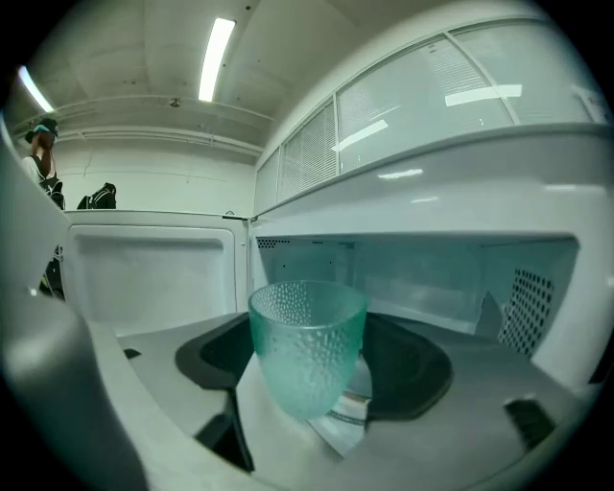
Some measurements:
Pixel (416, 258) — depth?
26.3 cm from the camera.

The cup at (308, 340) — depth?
6.1 cm from the camera.

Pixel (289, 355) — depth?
6.3 cm from the camera.

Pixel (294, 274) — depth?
28.8 cm from the camera.

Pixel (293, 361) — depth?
6.3 cm from the camera.

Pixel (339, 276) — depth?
36.7 cm from the camera.

